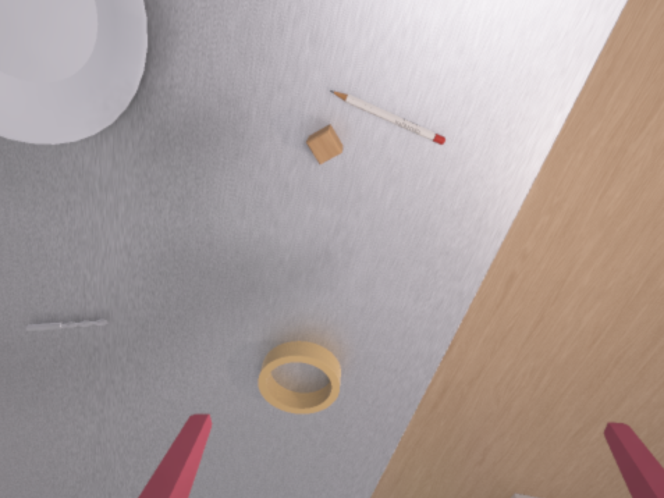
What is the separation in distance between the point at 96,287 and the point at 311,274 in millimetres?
232

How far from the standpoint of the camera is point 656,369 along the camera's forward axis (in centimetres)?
137.3

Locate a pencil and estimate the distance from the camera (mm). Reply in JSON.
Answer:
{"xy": [390, 117], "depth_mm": 363}

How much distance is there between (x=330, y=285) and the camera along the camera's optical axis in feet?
1.518

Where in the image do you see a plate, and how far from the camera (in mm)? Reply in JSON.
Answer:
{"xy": [28, 21], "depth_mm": 353}

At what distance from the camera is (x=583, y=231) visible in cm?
114.5

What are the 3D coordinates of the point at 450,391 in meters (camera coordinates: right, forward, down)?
(0.415, 1.487, 0.496)

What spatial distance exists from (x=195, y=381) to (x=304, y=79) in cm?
38.6

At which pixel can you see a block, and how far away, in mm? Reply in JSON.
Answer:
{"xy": [325, 143], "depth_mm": 363}

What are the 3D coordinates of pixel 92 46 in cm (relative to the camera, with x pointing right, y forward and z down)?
(-18.9, 35.8, -16.1)

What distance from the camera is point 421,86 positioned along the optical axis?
35.5 centimetres

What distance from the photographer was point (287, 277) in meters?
0.461

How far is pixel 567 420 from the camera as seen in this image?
1523 millimetres

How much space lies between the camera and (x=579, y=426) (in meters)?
1.534

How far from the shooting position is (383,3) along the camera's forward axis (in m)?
0.327
